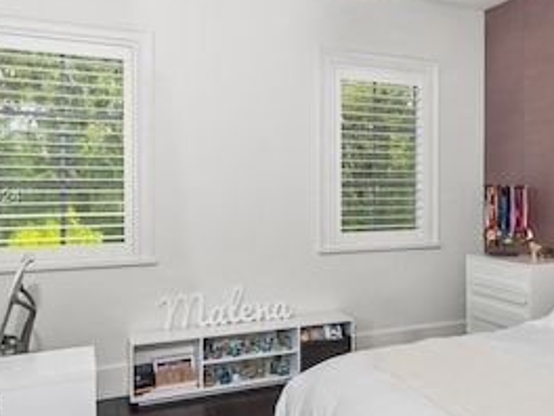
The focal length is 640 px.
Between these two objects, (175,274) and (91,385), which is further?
(175,274)

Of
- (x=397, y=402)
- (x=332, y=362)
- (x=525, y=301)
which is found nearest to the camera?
(x=397, y=402)

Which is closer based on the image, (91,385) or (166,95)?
(91,385)

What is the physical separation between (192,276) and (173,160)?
0.77 m

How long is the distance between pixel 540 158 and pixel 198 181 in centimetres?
245

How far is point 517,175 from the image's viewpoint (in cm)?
470

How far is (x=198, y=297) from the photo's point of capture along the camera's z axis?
14.5 feet

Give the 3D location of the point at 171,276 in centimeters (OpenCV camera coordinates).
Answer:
(-64, 44, 439)

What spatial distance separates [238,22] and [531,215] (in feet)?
8.35

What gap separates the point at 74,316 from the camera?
4.25m

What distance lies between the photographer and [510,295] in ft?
13.6

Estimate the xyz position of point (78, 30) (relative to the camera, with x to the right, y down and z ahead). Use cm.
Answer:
(-113, -107, 418)

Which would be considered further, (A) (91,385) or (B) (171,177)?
(B) (171,177)

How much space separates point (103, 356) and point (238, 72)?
2.00m

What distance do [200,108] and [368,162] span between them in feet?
4.23

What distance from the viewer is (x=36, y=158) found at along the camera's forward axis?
4.18 metres

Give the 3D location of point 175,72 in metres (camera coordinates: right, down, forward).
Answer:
(-0.61, -0.88, 4.35)

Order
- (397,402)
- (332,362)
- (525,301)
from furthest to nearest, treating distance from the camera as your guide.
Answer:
(525,301) → (332,362) → (397,402)

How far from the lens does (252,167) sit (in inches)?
178

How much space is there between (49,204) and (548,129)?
3333mm

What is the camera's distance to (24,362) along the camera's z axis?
103 inches

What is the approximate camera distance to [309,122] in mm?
4627

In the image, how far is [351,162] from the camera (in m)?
4.78
